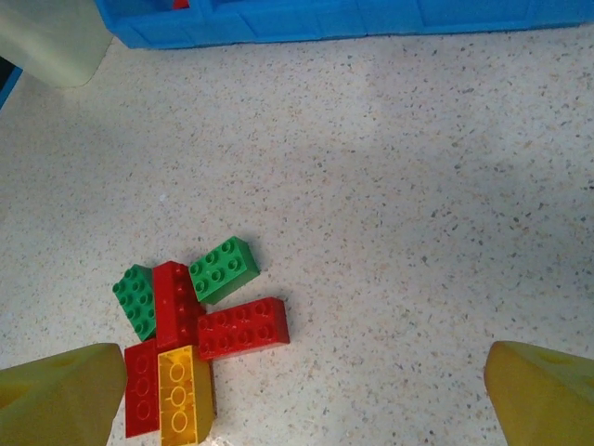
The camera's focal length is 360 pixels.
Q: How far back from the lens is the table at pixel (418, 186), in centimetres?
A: Around 25.3 centimetres.
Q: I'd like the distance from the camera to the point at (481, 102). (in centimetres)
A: Depth: 25.3 centimetres.
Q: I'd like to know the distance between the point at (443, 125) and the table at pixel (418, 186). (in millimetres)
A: Estimated: 49 millimetres.
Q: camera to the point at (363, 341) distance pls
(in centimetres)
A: Estimated at 23.4 centimetres.
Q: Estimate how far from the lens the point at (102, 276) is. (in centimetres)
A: I'd estimate 35.8 centimetres.
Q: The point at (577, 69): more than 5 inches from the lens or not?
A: yes
